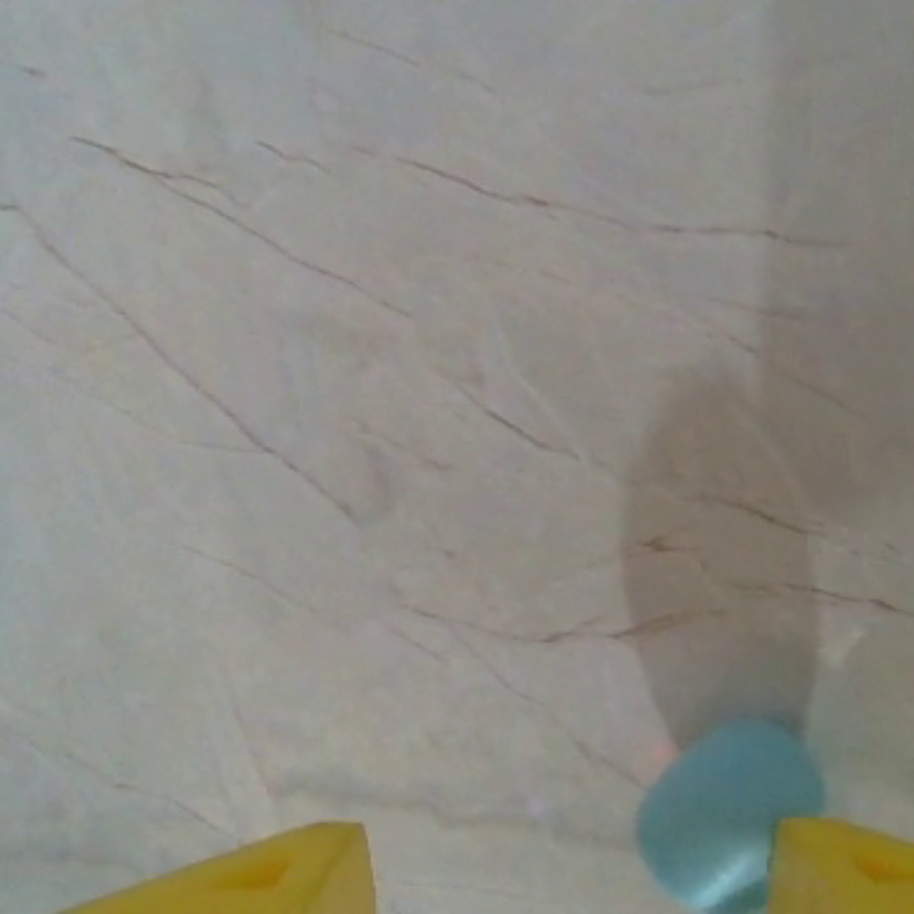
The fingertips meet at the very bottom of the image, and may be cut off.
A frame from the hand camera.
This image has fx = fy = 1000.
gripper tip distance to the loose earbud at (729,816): 0.7 in
